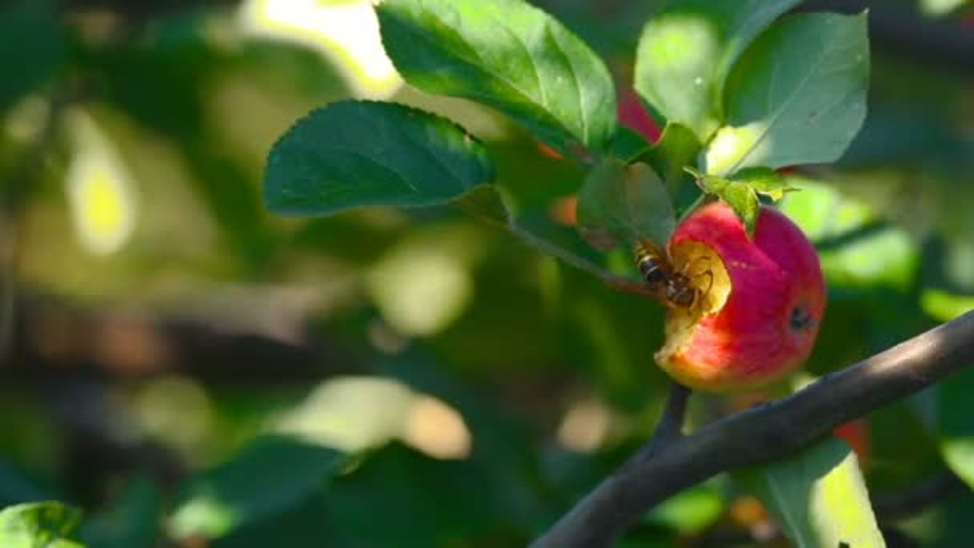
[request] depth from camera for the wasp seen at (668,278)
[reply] 49.0 cm.
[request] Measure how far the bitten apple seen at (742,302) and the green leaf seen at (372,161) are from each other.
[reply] About 7.7 cm, straight-line.
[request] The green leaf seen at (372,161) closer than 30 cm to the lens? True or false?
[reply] false
